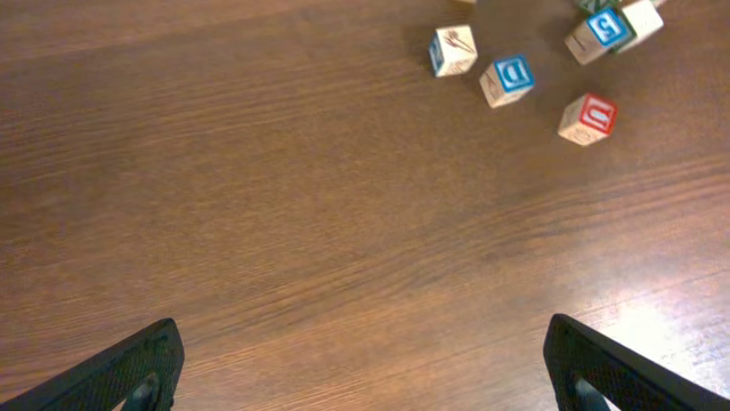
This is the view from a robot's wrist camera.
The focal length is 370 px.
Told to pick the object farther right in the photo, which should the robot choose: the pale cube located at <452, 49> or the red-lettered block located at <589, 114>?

the red-lettered block

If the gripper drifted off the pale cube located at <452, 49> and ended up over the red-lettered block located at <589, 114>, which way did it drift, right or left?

right

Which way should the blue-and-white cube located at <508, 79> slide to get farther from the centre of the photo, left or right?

right

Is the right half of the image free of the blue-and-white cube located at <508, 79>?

no

